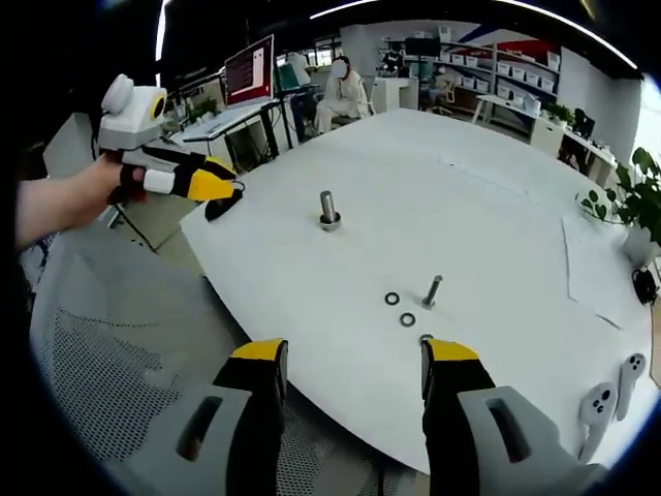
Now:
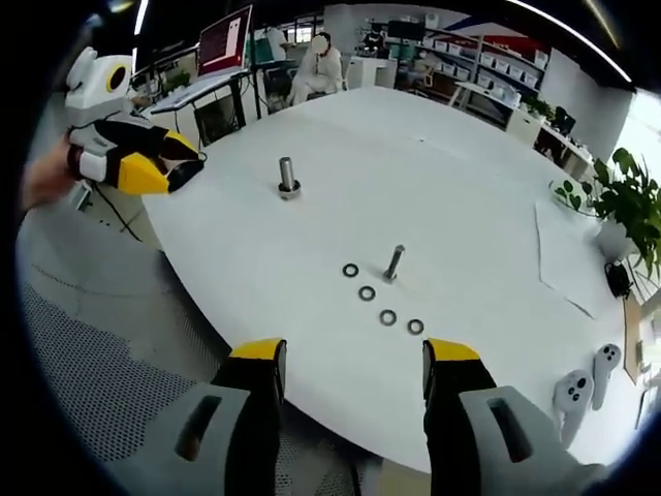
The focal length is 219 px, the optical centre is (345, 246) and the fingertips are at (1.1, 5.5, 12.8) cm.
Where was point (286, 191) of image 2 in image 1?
[327, 223]
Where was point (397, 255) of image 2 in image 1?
[435, 284]
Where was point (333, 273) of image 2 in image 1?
[375, 301]
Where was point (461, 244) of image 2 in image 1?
[493, 267]
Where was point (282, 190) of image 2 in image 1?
[323, 222]
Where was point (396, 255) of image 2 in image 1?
[434, 284]
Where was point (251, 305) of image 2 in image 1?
[296, 329]
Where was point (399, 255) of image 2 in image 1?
[437, 284]
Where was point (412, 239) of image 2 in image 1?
[447, 265]
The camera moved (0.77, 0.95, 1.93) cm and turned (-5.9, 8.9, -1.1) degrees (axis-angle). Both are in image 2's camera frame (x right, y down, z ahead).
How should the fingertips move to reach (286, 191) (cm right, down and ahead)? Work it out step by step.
Same point in image 1: (327, 223)
Lens distortion: small
Corrected for the turn = (327, 223) rotated by (5.9, -8.9, 1.1) degrees = (292, 198)
Shift in y = 198 - 191 = 7 px, too small to triangulate
Depth by eye ≈ 32.6 cm
Right of the camera ≈ -9.3 cm
Down from the camera ≈ -8.6 cm
Offset = (right, down, depth) - fingertips = (-9.3, -8.6, 32.6) - (1.1, 5.5, 12.8) = (-10.4, -14.1, 19.8) cm
If I closed now, would that point be between the fingertips? no
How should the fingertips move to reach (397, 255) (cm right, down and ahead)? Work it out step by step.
Same point in image 1: (435, 284)
Lens distortion: small
Corrected for the turn = (435, 284) rotated by (5.9, -8.9, 1.1) degrees = (396, 261)
Shift in y = 261 - 255 = 6 px, too small to triangulate
Depth by eye ≈ 21.6 cm
Right of the camera = (x - centre x) · depth / focal length = (397 - 345) · 21.6 / 219 = 5.1 cm
Down from the camera = (y - centre y) · depth / focal length = (255 - 246) · 21.6 / 219 = 0.9 cm
Offset = (right, down, depth) - fingertips = (5.1, 0.9, 21.6) - (1.1, 5.5, 12.8) = (4.0, -4.6, 8.8) cm
If I closed now, would that point be between the fingertips? no
